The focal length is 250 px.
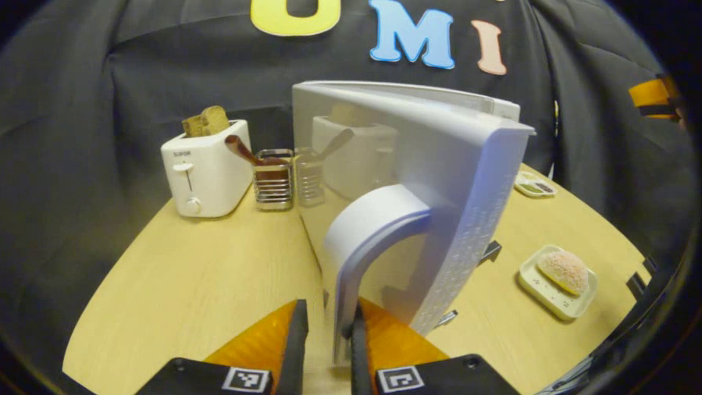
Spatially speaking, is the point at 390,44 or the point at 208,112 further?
the point at 390,44

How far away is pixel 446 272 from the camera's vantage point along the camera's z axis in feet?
0.324

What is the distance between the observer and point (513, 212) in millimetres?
524

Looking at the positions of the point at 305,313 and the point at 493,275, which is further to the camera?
the point at 493,275

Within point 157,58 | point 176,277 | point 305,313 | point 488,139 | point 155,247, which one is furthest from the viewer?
point 157,58

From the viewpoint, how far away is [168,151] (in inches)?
14.13

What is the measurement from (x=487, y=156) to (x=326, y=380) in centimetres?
25.2

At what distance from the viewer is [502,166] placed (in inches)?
3.08

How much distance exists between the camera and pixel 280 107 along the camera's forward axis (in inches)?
30.26

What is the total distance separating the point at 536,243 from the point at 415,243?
482mm

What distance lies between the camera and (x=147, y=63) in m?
0.503

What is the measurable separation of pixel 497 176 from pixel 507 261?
1.271 ft

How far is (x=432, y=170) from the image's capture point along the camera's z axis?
0.295 feet

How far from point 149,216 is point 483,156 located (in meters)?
1.023

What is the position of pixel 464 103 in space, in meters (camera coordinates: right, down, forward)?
(0.210, -0.191, 0.391)

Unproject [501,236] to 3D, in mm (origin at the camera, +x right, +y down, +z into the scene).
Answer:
(309, 88, 436)

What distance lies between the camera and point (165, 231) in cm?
37.5

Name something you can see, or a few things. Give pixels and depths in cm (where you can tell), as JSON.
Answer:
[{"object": "wire utensil holder", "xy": [273, 180]}, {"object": "white toaster", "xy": [204, 169], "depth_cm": 38.7}]
